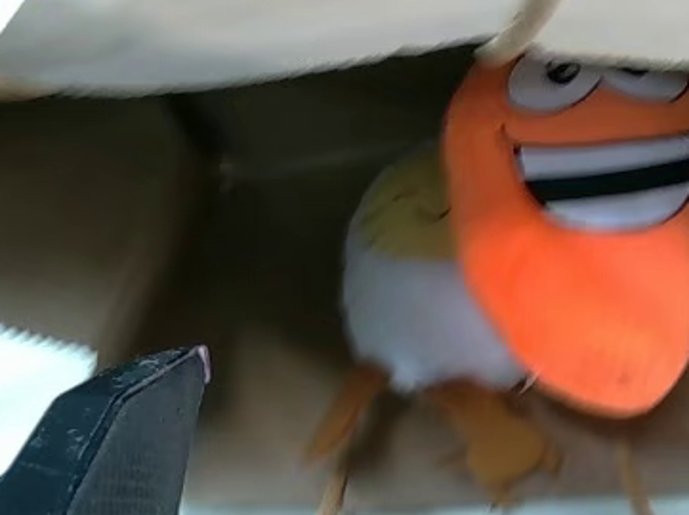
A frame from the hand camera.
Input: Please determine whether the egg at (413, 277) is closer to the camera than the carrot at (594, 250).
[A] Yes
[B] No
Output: B
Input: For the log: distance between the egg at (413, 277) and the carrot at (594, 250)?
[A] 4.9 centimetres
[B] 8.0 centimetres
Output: A
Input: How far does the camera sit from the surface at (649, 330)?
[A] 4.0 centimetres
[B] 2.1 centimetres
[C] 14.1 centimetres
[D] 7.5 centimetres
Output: C
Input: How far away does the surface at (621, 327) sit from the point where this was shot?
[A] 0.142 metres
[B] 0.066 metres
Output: A
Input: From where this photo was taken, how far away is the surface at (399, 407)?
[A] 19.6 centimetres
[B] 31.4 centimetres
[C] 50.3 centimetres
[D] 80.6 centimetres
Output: A
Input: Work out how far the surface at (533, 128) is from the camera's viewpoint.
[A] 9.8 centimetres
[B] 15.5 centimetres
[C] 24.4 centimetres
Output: B
